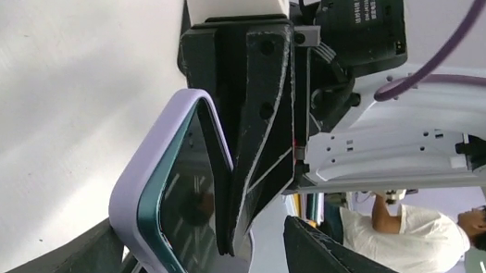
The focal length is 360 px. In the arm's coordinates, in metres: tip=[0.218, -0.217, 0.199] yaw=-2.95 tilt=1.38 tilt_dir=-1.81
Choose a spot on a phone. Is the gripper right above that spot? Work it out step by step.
Phone: pixel (165, 196)
Going straight down, the gripper lands at: (189, 226)
Gap right in the picture ~ -0.027 m
Gap up in the picture ~ 0.007 m
Picture right, in the arm's axes = (cos(yaw), sin(yaw)) = (cos(-2.95), sin(-2.95)) = (-0.982, -0.190)
Picture up, in the arm's axes = (-sin(yaw), cos(yaw)) = (0.190, -0.982)
Move = gap right * picture right + gap up * picture up = -0.027 * (-0.982, -0.190) + 0.007 * (0.190, -0.982) = (0.028, -0.002) m
Target = tip + move = (0.218, -0.217) + (0.028, -0.002) = (0.246, -0.219) m
Length of the move = sqrt(0.028**2 + (-0.002)**2) = 0.028 m
Lined up (within 0.02 m)? 0.028 >= 0.02, so no
